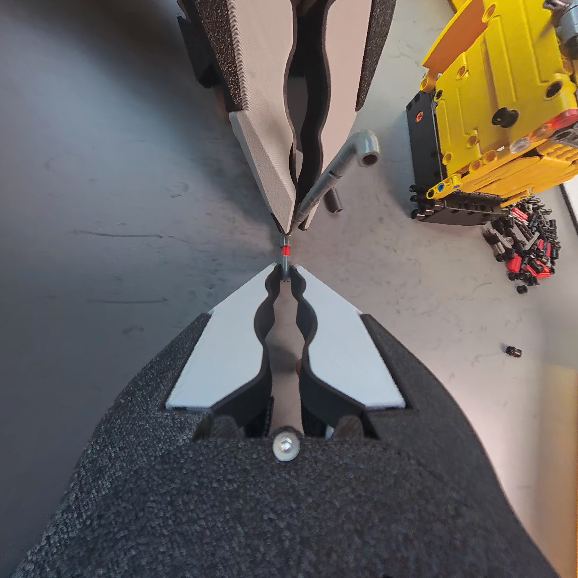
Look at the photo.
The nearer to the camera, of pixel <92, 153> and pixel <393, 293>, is pixel <92, 153>.
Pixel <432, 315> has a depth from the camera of 7.3 inches.
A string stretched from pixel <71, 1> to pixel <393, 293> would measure 10.8 inches.
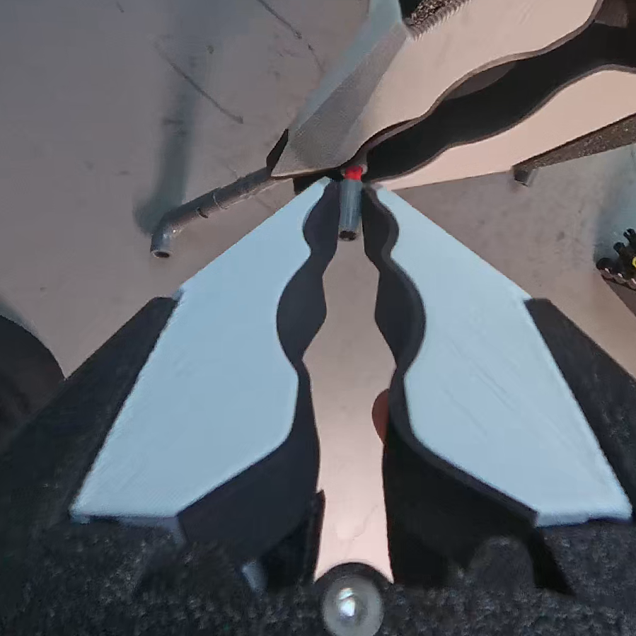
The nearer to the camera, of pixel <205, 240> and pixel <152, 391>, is pixel <152, 391>.
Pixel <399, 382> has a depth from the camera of 3.2 inches.
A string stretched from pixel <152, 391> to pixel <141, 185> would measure 5.3 inches.
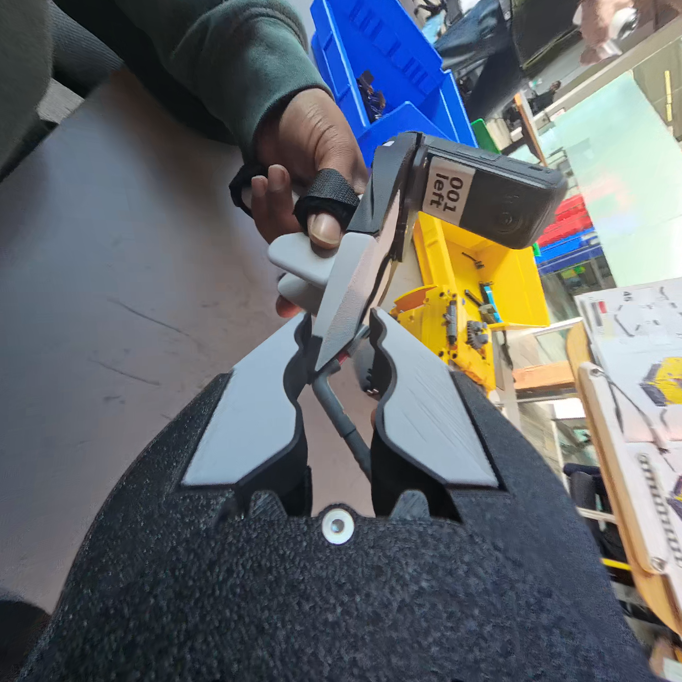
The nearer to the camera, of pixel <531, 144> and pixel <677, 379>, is pixel <677, 379>.
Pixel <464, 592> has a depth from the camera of 1.7 inches.
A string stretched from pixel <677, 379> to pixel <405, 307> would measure 11.8 inches.
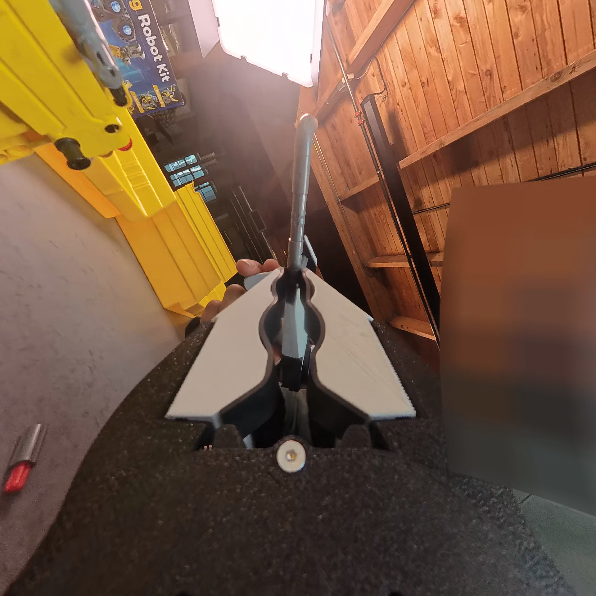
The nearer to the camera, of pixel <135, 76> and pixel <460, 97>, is pixel <135, 76>.
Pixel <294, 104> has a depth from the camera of 150.5 inches.
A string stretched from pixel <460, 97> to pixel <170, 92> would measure 110.5 inches.
